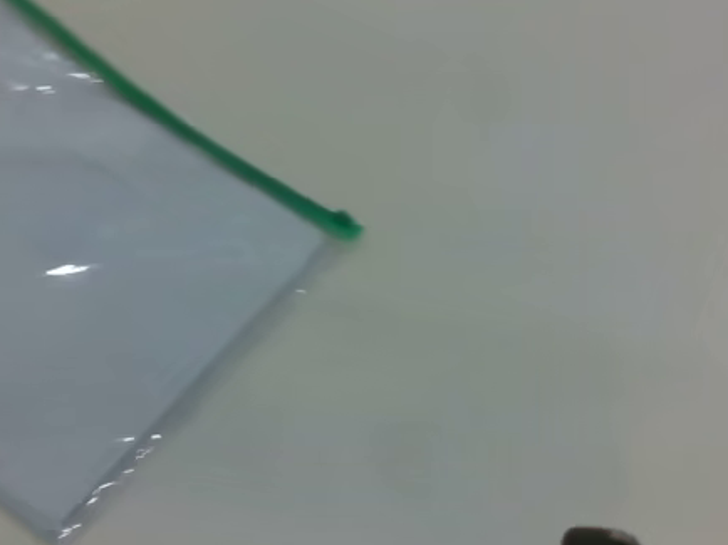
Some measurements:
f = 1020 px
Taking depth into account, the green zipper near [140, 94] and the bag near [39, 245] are 11.6 centimeters apart.
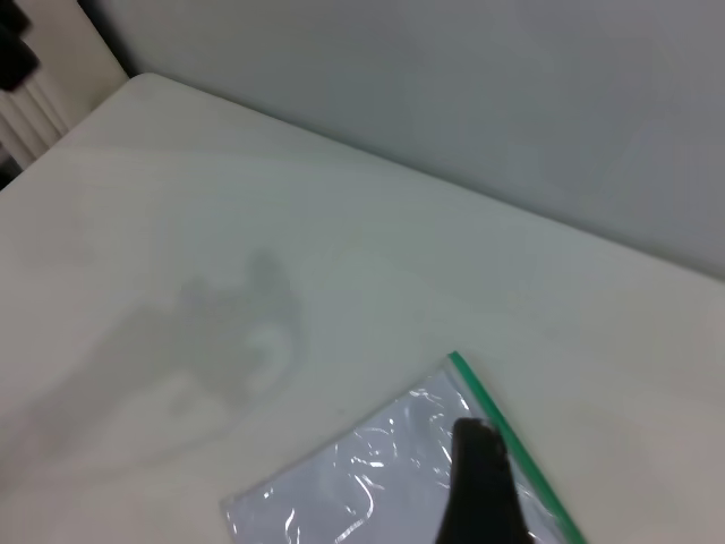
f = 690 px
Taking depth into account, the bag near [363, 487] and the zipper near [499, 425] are 11.6 centimeters apart.
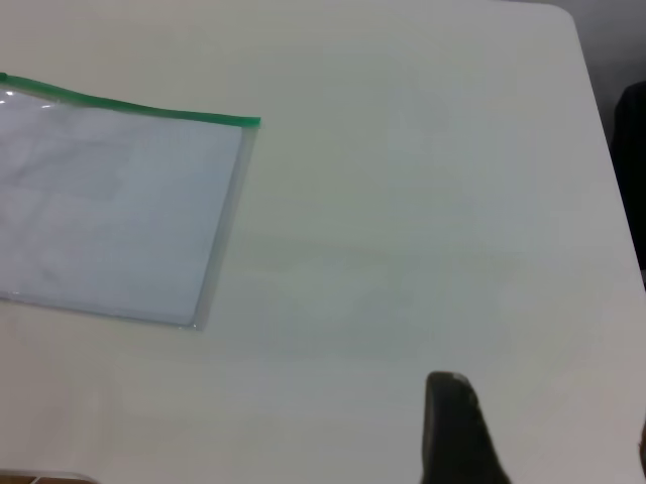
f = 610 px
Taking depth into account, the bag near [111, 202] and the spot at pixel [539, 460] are 41.1 centimeters apart.
